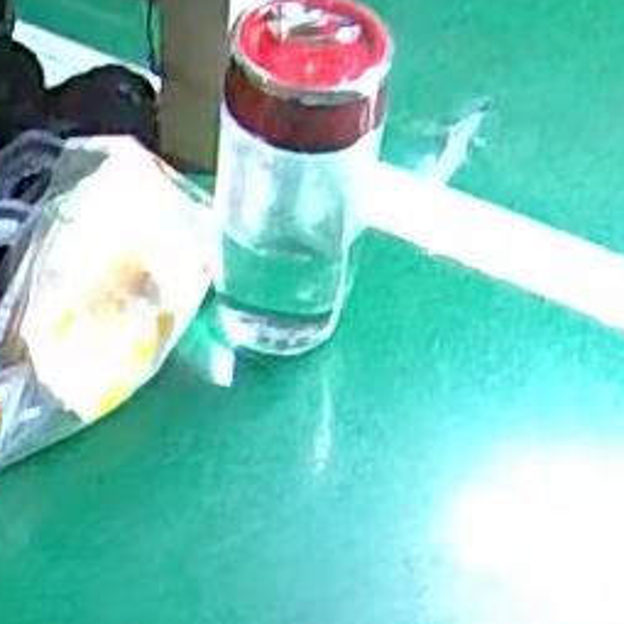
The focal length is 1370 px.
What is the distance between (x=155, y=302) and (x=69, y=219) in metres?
0.058

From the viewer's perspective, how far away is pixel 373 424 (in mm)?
652

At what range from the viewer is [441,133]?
81.3 centimetres

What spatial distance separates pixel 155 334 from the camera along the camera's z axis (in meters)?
0.643

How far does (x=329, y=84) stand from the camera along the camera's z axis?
1.846 feet

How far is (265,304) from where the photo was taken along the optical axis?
26.24 inches

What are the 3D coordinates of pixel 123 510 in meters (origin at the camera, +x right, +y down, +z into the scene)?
(-0.084, 0.088, 0.607)

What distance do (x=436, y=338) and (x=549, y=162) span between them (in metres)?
0.193

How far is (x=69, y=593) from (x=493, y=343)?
0.244 metres

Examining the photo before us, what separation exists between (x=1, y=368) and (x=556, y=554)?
259 millimetres

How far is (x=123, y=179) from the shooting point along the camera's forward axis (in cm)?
66.6

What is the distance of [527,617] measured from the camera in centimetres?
59.5

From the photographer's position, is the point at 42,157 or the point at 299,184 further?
the point at 42,157

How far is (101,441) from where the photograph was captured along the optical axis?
623 mm

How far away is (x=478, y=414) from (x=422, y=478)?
0.156 feet

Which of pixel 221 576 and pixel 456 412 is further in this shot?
pixel 456 412

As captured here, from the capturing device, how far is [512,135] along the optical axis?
2.726 feet

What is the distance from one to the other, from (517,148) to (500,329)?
0.562 feet

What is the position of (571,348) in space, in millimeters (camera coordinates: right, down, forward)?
(129, 18, 696)

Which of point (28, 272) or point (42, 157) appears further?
point (42, 157)

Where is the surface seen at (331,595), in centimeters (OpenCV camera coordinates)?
(0.8, 12.3, 59.4)
